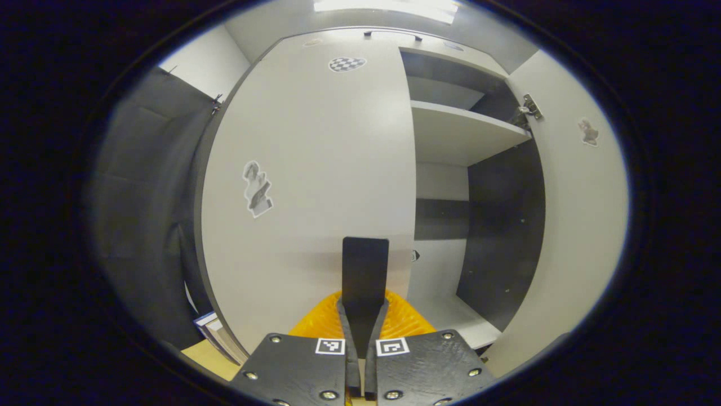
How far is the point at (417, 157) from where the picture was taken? approx. 401 mm
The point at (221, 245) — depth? approx. 155 mm
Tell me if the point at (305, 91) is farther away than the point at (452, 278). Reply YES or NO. NO
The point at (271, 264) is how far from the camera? approx. 154 mm
